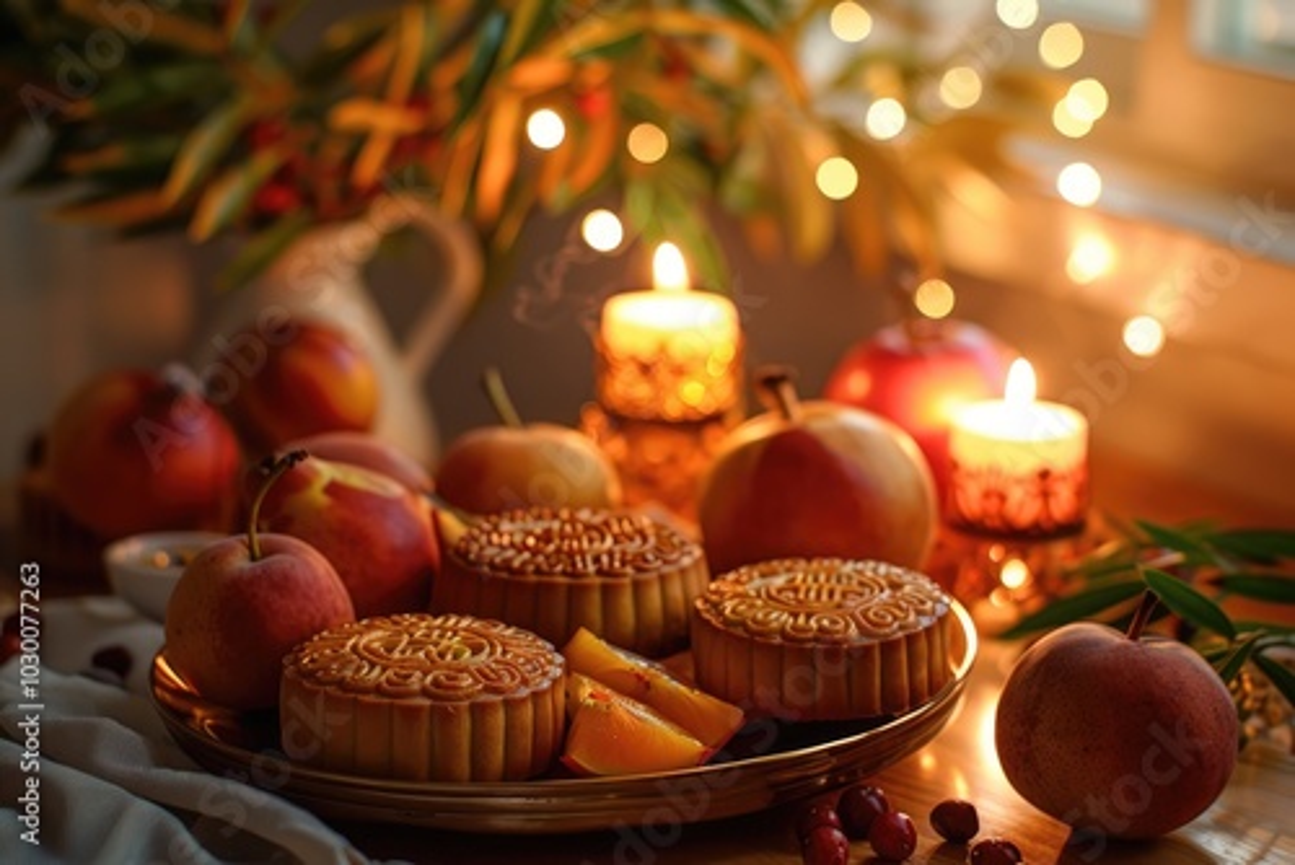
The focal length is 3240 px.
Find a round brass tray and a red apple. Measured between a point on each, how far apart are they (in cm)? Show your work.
Round brass tray: pixel (565, 798), depth: about 92.1 cm
Red apple: pixel (1114, 731), depth: about 93.2 cm
Gap across the image: about 15.9 cm
Depth gap = 93.2 - 92.1 = 1.1 cm
Straight-line distance = sqrt(gap across the image^2 + depth gap^2) = sqrt(15.9^2 + 1.1^2) = 15.9 cm
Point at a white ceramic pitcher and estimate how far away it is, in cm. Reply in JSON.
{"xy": [356, 309], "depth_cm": 136.7}
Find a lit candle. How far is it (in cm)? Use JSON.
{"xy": [669, 348], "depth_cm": 123.6}
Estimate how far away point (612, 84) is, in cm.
128.6
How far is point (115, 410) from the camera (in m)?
1.22
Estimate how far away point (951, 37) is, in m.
1.48
